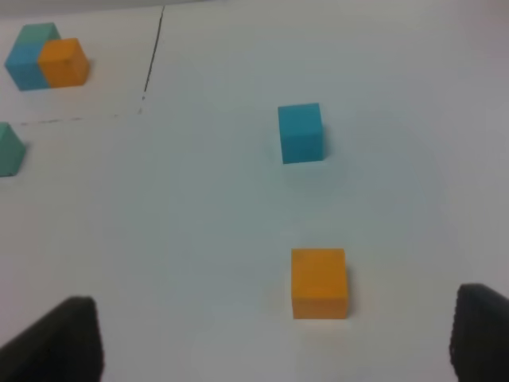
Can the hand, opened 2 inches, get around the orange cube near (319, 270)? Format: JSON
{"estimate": true}

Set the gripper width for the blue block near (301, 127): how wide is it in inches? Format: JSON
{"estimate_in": 1.6}

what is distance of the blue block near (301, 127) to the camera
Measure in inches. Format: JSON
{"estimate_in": 17.6}

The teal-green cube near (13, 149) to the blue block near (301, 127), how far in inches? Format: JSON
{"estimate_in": 11.0}

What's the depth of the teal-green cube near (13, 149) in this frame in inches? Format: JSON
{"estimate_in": 18.8}

